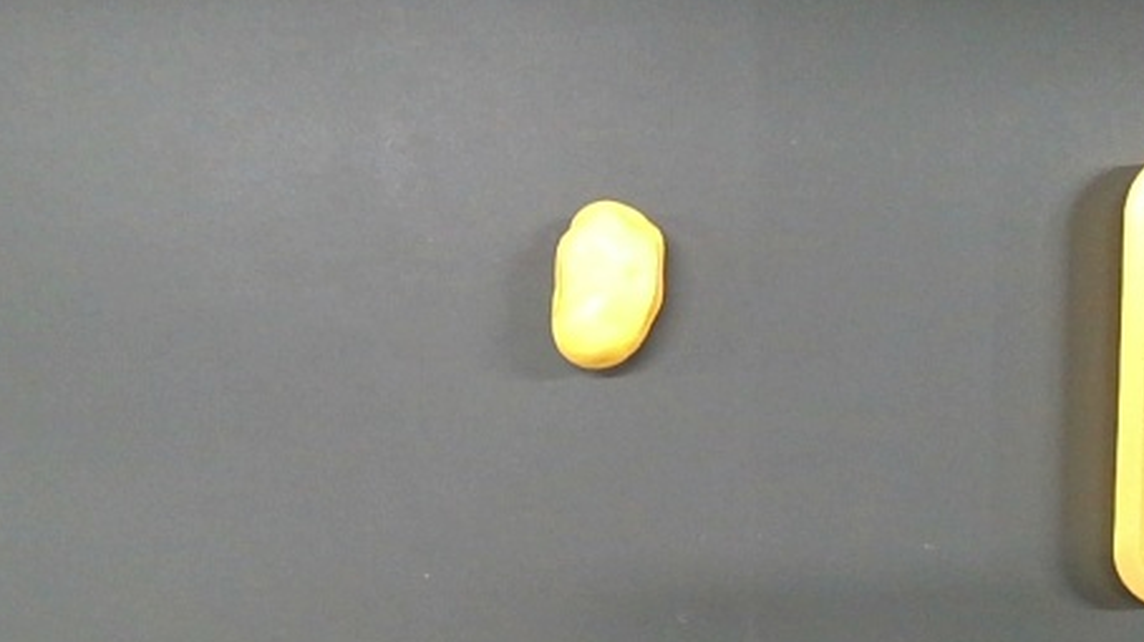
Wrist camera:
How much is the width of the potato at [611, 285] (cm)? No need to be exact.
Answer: About 6 cm, judging by the image.
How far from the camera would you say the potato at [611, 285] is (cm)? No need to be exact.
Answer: 53 cm, roughly.
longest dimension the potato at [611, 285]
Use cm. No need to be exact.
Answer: Around 9 cm long.
